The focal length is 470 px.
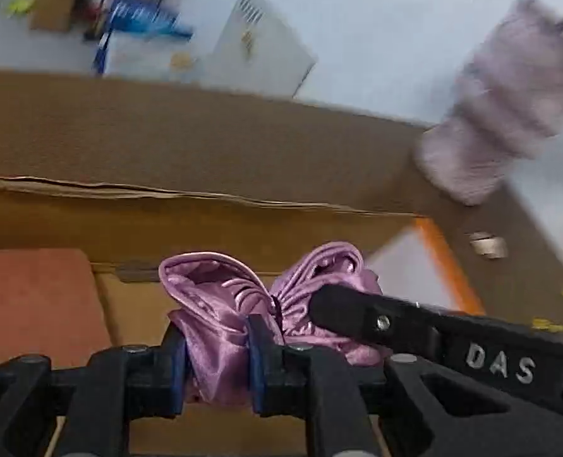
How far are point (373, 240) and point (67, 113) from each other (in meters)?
0.240

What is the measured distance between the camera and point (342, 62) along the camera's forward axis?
3.236ft

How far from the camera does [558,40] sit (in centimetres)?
38.9

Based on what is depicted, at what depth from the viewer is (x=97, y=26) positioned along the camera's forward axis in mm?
1621

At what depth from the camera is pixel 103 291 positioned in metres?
0.237

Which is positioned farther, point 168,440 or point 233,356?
point 168,440

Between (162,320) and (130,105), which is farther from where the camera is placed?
(130,105)

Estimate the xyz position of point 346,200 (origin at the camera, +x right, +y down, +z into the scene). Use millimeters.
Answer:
(58, -25, 417)

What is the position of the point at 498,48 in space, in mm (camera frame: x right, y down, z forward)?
(238, -188, 443)

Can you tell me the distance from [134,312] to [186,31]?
147.3cm

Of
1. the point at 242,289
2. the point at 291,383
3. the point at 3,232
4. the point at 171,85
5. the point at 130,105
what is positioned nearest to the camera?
the point at 291,383

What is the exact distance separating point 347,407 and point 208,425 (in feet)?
0.545

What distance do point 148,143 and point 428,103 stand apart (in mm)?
635

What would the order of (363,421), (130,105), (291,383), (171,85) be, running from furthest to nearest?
(171,85) → (130,105) → (291,383) → (363,421)

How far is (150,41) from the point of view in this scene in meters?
1.353

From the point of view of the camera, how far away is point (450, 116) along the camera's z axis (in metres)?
0.517

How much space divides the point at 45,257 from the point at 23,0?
205.4 centimetres

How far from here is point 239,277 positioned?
169mm

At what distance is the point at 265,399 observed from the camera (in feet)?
0.322

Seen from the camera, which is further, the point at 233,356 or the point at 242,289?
the point at 242,289

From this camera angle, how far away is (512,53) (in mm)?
427

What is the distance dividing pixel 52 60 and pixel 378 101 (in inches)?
49.98

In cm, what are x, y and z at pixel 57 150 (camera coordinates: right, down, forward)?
(-15.1, -5.3, 29.1)
